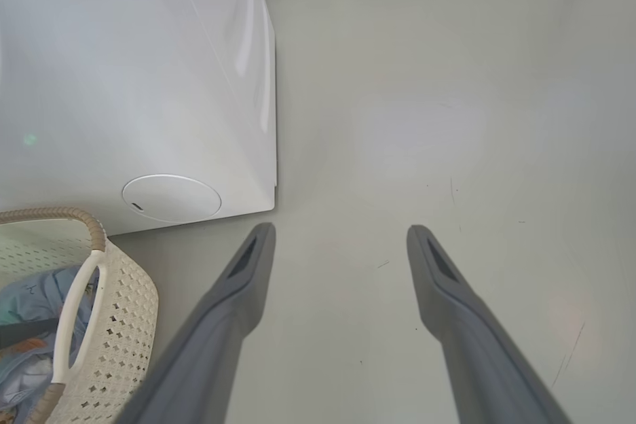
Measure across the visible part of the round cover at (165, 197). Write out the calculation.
Physical size ≈ 10.6 cm
Edge pixels: (122, 194), (221, 202)
Apparent size = √((221 - 122)² + (202 - 194)²) = 99 px
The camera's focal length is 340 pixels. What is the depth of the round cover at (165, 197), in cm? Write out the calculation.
Distance = focal length × physical size / apparent size = 340 × 10.6 / 99 = 36.4 cm
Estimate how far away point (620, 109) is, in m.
0.447
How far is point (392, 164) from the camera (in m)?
0.455
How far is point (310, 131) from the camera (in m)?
0.511
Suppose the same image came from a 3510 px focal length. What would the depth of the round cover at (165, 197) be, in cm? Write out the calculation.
Distance = focal length × physical size / apparent size = 3510 × 10.6 / 99 = 375.8 cm
